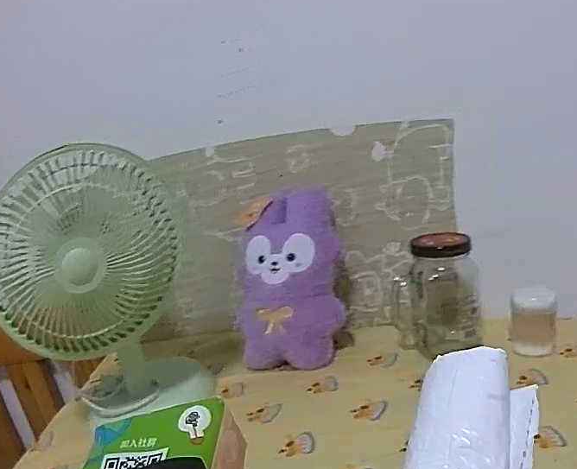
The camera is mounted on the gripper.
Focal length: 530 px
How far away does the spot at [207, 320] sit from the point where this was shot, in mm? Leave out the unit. 785
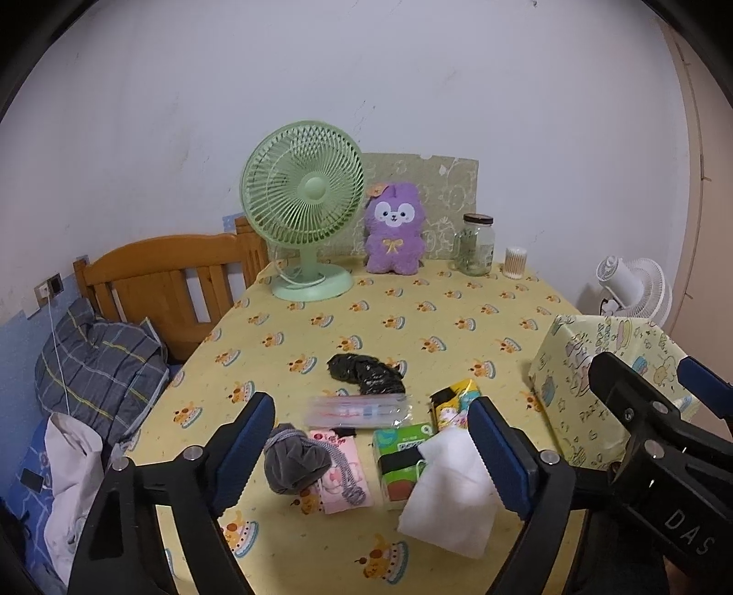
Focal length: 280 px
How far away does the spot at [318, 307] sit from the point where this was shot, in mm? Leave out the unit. 499
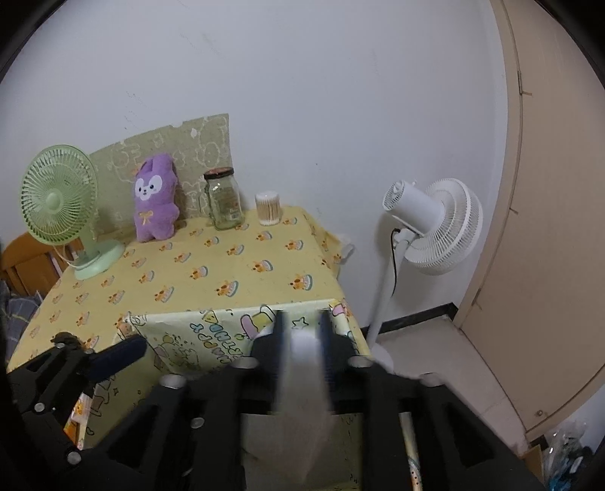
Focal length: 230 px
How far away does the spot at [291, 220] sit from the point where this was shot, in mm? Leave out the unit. 558
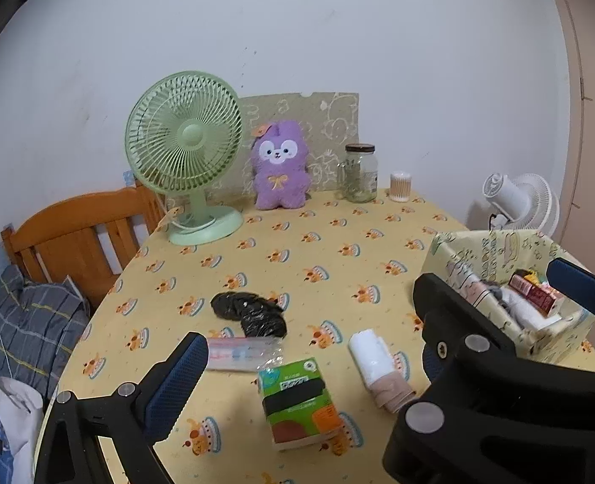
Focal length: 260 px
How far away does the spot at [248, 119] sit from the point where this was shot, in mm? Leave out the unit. 614
